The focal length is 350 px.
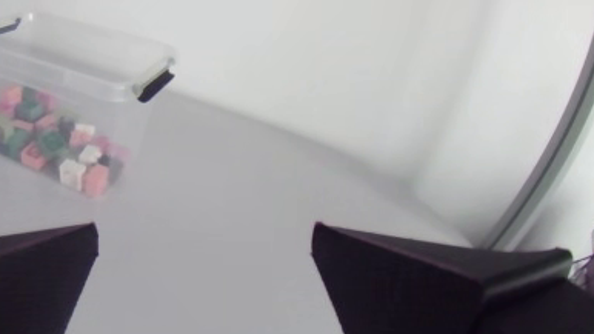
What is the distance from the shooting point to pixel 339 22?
676 mm

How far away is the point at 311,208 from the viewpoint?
577mm

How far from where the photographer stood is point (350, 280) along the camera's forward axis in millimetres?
87

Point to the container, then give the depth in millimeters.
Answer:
(62, 54), 432 millimeters

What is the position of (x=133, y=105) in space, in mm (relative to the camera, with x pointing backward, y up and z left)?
(-357, 69, 182)

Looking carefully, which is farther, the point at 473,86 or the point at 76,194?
the point at 473,86

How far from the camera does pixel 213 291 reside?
368mm

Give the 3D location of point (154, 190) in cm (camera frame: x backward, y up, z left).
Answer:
(-46.0, -3.4, 19.7)

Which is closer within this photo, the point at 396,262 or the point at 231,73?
the point at 396,262

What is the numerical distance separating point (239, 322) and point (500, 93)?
76.5 centimetres

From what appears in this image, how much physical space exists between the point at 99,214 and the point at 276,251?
236 mm

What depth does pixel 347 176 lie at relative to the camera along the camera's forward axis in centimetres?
71.7

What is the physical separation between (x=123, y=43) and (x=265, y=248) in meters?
0.353

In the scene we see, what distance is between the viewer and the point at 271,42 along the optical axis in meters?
0.699

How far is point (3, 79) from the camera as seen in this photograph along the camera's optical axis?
11.50 inches

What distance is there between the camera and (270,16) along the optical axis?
670 millimetres

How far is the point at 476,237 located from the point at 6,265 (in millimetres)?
1117
